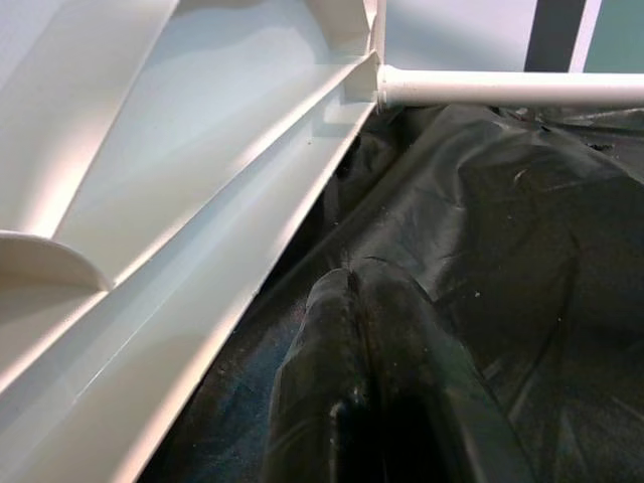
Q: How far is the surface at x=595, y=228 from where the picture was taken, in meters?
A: 0.265 meters
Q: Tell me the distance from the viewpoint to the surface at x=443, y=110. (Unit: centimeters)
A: 49.6 centimeters
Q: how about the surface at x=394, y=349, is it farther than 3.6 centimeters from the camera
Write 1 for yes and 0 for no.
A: 1
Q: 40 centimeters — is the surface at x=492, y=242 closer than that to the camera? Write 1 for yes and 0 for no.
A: 1
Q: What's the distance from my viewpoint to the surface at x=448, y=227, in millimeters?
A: 298 millimeters
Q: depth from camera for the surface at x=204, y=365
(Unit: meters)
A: 0.200 meters
